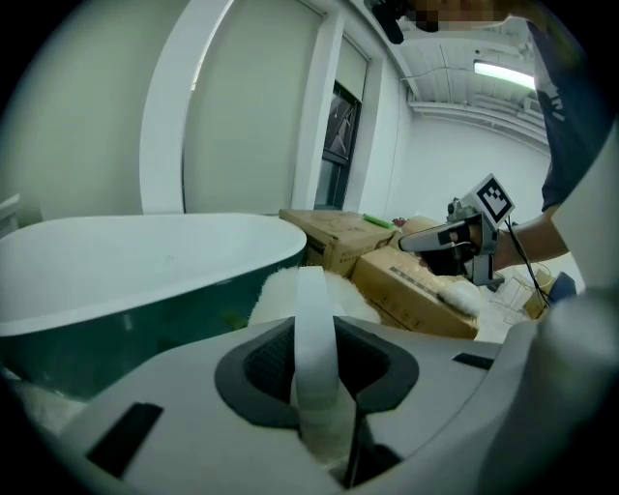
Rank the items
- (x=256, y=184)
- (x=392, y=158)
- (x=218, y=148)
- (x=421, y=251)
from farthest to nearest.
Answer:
(x=392, y=158) → (x=256, y=184) → (x=218, y=148) → (x=421, y=251)

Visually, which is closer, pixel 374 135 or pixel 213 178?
pixel 213 178

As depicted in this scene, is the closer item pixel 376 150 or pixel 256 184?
pixel 256 184

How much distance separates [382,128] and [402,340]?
1889 mm

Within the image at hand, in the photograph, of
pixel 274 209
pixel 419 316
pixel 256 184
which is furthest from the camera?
pixel 274 209

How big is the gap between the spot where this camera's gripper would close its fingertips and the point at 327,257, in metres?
0.436

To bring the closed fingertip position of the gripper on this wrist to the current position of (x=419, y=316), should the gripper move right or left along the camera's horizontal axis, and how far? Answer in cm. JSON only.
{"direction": "right", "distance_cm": 37.0}

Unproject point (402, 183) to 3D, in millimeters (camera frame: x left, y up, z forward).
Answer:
(-1551, 1075, 2023)

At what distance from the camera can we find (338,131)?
4.169 ft

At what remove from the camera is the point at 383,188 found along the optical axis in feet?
5.474

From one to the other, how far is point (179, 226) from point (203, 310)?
0.466 m

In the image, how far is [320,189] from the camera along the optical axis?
1543 mm

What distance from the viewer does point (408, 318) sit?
0.430 m

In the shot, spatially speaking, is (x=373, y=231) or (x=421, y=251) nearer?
(x=421, y=251)

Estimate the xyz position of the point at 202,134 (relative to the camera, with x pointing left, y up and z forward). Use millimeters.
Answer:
(554, 599, 545)

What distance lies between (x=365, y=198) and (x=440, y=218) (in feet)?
4.857

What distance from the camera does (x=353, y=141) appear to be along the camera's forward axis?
1304mm

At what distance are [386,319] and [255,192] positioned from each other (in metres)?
1.025

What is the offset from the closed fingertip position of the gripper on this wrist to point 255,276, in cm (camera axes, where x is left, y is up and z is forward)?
(12.6, -1.1, 20.3)

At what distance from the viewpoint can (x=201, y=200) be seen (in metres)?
0.706

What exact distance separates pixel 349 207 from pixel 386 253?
1.039 metres

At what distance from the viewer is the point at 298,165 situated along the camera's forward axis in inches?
38.43

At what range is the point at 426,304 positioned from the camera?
38.1 centimetres

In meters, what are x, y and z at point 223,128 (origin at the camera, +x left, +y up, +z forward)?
(0.465, 0.666, 0.597)

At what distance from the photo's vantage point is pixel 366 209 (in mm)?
1584

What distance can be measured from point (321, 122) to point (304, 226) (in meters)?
0.771

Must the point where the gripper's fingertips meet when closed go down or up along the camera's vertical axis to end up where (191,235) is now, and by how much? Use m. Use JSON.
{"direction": "up", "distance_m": 0.110}
